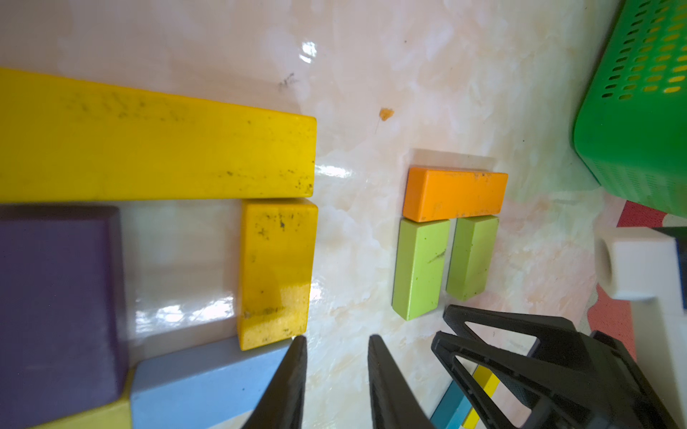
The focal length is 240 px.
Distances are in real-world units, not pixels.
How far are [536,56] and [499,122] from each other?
0.183ft

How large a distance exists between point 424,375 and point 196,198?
0.227m

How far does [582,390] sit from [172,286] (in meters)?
0.213

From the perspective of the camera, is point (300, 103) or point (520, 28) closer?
point (300, 103)

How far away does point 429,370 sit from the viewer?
212mm

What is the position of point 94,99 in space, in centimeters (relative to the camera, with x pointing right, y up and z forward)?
(-6.3, 2.7, 6.2)

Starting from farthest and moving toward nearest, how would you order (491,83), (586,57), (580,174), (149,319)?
(580,174), (586,57), (491,83), (149,319)

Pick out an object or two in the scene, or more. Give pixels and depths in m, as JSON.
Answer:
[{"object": "orange block", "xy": [454, 193], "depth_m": 0.146}, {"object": "light blue block", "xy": [200, 382], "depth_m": 0.094}, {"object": "long yellow block", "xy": [156, 149], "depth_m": 0.070}, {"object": "purple block", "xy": [56, 290], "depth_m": 0.067}, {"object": "short yellow block", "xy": [276, 275], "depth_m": 0.099}]

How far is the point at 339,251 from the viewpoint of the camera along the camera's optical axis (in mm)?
131

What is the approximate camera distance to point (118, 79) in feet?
0.241

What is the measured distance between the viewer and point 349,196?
0.125 metres

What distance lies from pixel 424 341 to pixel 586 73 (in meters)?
0.274

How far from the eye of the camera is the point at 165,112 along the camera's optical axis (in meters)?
0.069

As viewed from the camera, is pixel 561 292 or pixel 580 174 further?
pixel 561 292

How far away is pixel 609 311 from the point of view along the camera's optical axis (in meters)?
0.464

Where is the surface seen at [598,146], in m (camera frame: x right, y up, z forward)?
(0.237, 0.055, 0.220)

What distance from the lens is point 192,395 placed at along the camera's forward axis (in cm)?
9.4

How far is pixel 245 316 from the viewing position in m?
0.097
